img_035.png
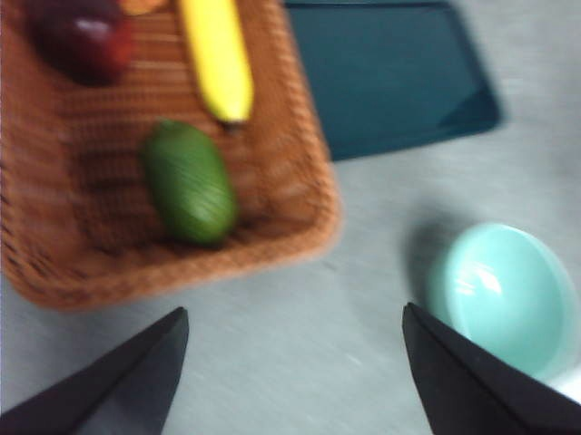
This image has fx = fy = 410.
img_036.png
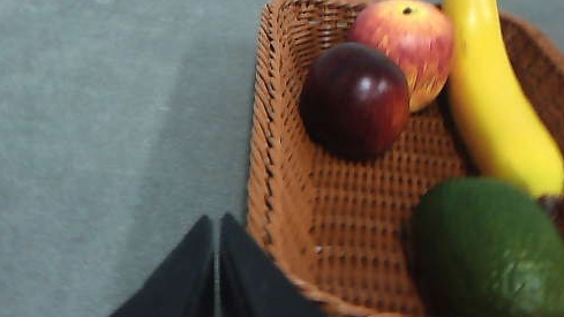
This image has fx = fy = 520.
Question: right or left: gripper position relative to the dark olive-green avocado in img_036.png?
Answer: left

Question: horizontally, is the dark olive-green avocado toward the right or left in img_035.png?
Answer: left

